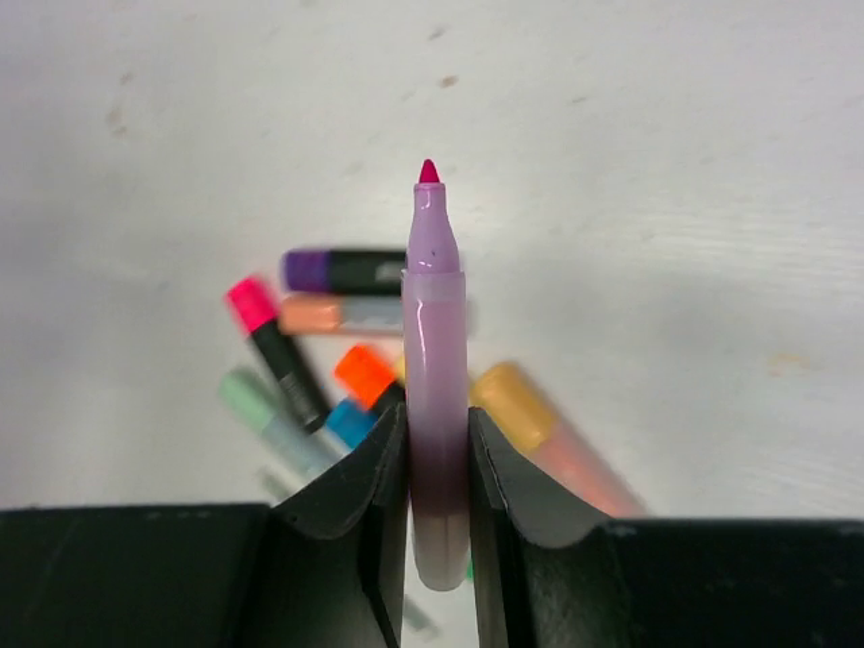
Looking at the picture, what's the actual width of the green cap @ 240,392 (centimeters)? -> 2.6
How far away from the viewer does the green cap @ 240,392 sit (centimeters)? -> 33.9
